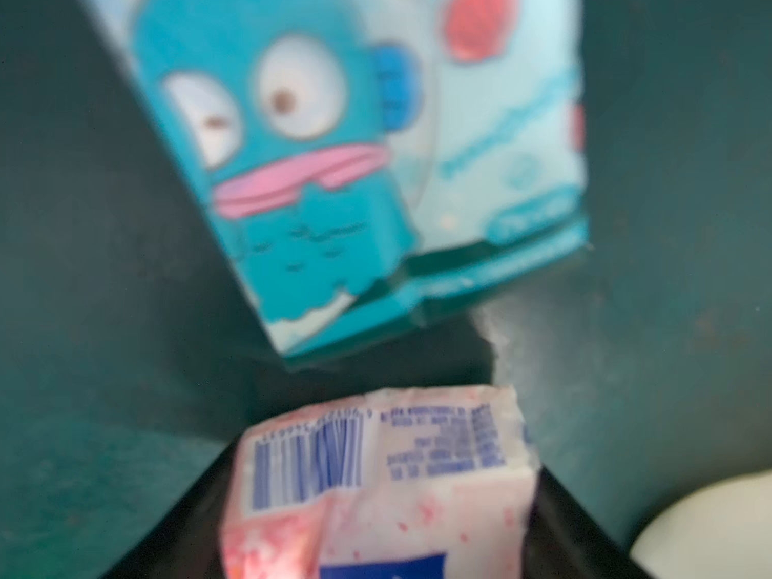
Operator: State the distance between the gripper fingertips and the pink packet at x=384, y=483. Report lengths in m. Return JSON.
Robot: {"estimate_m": 0.028}
